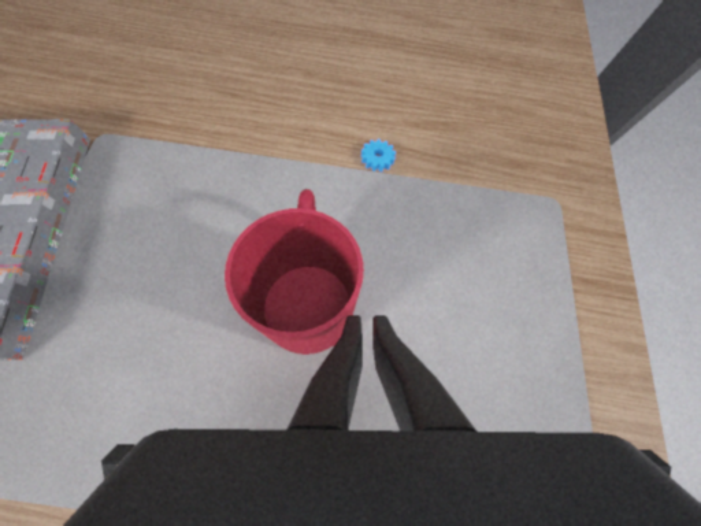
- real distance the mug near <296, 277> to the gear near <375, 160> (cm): 14.9
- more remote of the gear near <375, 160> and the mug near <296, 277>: gear
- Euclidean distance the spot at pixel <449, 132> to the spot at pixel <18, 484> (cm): 47.9
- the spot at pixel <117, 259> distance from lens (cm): 27.7
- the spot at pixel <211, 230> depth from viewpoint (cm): 29.2
